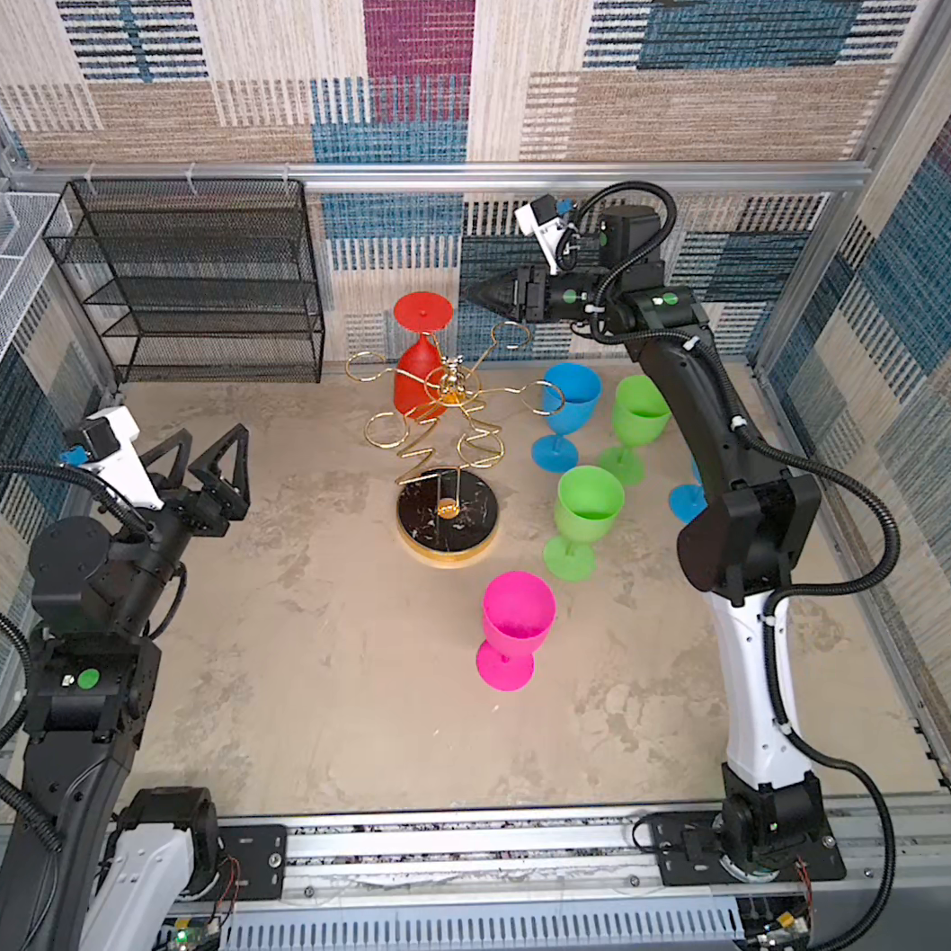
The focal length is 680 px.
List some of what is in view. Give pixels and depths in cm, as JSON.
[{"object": "magenta wine glass", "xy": [519, 607], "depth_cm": 79.6}, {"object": "black mesh shelf rack", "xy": [207, 277], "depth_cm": 111.5}]
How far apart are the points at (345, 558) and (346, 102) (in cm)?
62.7
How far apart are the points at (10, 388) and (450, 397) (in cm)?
63.7
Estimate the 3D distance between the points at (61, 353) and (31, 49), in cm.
46.0
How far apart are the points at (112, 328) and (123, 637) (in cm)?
67.7
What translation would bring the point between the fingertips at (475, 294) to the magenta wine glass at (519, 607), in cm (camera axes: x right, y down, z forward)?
4.6, 37.7, -6.0
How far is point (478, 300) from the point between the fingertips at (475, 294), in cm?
3.8
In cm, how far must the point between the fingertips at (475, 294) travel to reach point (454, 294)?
4.1
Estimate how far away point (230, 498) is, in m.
0.600
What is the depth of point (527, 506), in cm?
103.6
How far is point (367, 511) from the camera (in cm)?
104.2
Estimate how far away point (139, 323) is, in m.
1.152
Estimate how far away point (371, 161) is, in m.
0.961
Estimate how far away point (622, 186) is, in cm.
78.5
